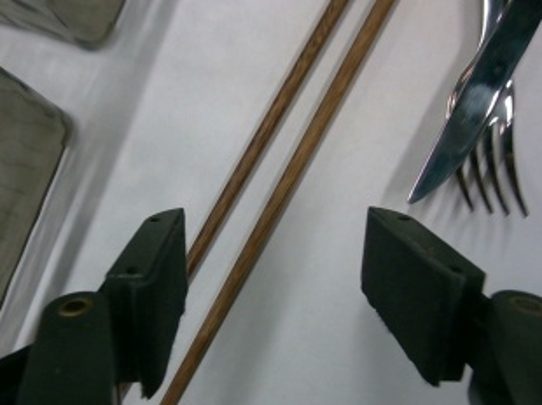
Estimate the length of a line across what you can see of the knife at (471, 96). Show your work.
Actual span ≈ 1.4 cm
Edges: (460, 91), (493, 108)
Span in the image = √((493 − 460)² + (108 − 91)²) = 37 px
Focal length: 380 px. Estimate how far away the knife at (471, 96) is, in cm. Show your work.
Distance = focal length × actual span / span in the image = 380 × 1.4 / 37 = 14.4 cm
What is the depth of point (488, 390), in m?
0.064
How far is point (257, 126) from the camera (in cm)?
15.8
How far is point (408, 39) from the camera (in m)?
0.155
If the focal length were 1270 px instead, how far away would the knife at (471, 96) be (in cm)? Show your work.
Distance = focal length × actual span / span in the image = 1270 × 1.4 / 37 = 48.1 cm
